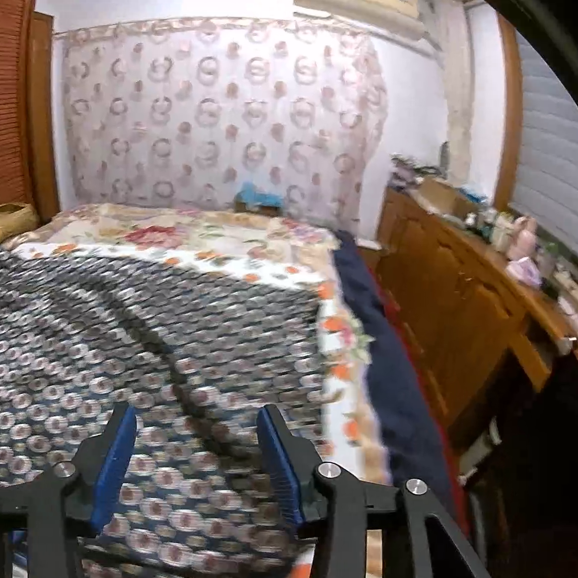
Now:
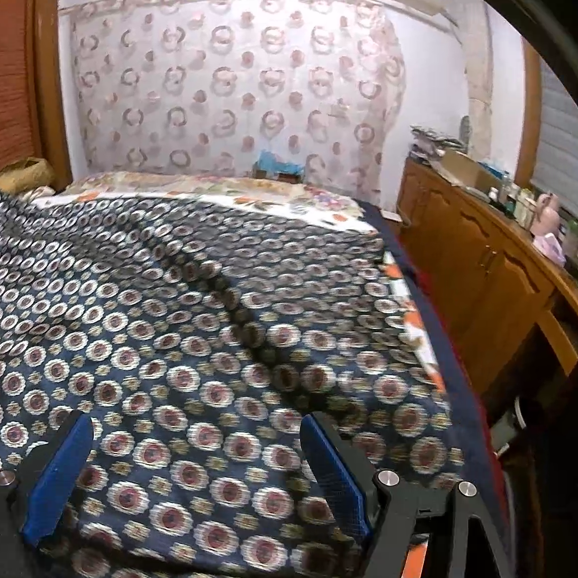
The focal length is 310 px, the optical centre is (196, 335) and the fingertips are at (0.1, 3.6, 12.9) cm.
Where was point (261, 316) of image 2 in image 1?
[190, 379]
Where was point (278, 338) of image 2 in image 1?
[197, 399]
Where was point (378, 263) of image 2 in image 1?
[312, 321]
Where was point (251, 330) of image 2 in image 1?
[180, 391]
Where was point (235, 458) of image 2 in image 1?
[161, 485]
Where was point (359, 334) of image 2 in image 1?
[269, 394]
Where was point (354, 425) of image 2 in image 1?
[249, 469]
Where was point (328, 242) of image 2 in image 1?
[269, 302]
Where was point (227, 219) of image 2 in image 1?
[182, 282]
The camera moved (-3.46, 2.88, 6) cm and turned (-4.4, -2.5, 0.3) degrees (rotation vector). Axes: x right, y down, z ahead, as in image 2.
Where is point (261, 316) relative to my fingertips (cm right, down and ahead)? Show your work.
Match in image 1: (190, 379)
Lens distortion: small
With the camera's turn undone = (190, 379) rotated by (4.4, 2.5, -0.3) degrees = (204, 355)
Disparity in x = 204 - 261 = -57 px
Pixels from centre = 204 - 196 = 8 px
Depth = (focal length * move right - pixels from centre * move ahead) / disparity = (310 * (-3.46) - 8 * 6) / (-57) = (-1072.6 - 48) / (-57) = -1120.6 / (-57) = 19.7 cm
Right of the camera = (x - centre x) * depth / focal length = (261 - 196) * 19.7 / 310 = 4.1 cm
Down from the camera = (y - centre y) * depth / focal length = (316 - 335) * 19.7 / 310 = -1.2 cm
Offset = (right, down, depth) - fingertips = (4.1, -1.2, 19.7) - (0.1, 3.6, 12.9) = (4.0, -4.8, 6.8) cm
Between the fingers? no
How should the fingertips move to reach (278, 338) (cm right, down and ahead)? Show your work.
Match in image 1: (197, 399)
Lens distortion: small
With the camera's turn undone = (197, 399) rotated by (4.4, 2.5, -0.3) degrees = (211, 375)
Disparity in x = 211 - 278 = -67 px
Pixels from centre = 211 - 196 = 15 px
Depth = (focal length * move right - pixels from centre * move ahead) / disparity = (310 * (-3.46) - 15 * 6) / (-67) = (-1072.6 - 90) / (-67) = -1162.6 / (-67) = 17.4 cm
Right of the camera = (x - centre x) * depth / focal length = (278 - 196) * 17.4 / 310 = 4.6 cm
Down from the camera = (y - centre y) * depth / focal length = (338 - 335) * 17.4 / 310 = 0.2 cm
Offset = (right, down, depth) - fingertips = (4.6, 0.2, 17.4) - (0.1, 3.6, 12.9) = (4.5, -3.4, 4.5) cm
Between the fingers? no
